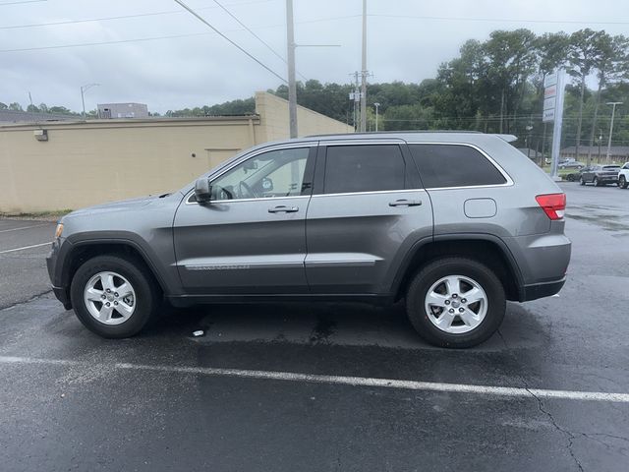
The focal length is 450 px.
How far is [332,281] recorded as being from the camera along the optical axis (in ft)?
13.1

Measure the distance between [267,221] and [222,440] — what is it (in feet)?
5.99

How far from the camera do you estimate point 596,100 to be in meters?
68.7

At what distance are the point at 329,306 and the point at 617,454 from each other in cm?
307

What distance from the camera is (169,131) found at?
14039 millimetres

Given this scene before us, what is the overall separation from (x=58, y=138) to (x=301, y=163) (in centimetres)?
1412

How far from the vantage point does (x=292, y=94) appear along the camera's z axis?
13617mm

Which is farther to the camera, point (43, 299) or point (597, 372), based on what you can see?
point (43, 299)

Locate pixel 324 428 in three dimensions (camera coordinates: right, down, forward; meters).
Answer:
(0.07, 1.24, 2.90)

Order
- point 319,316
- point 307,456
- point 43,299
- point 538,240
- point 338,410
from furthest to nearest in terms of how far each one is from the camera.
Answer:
point 43,299
point 319,316
point 538,240
point 338,410
point 307,456

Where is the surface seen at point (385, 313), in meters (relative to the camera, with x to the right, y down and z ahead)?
(0.79, 0.85, 4.96)

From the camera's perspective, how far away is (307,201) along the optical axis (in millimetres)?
3965

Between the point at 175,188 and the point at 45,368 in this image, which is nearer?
the point at 45,368

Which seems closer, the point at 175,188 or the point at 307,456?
the point at 307,456

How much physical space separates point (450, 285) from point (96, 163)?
14281 millimetres

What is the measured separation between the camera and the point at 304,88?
4603 centimetres

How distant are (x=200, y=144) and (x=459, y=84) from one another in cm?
5926

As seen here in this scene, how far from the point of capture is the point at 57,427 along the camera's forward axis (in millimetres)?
2990

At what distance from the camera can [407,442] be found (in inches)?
108

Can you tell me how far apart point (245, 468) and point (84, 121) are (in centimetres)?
1530

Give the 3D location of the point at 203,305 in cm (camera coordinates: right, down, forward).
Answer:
(-129, 81, 522)

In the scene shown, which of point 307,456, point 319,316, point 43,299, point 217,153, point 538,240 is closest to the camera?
point 307,456

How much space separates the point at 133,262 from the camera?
14.0ft
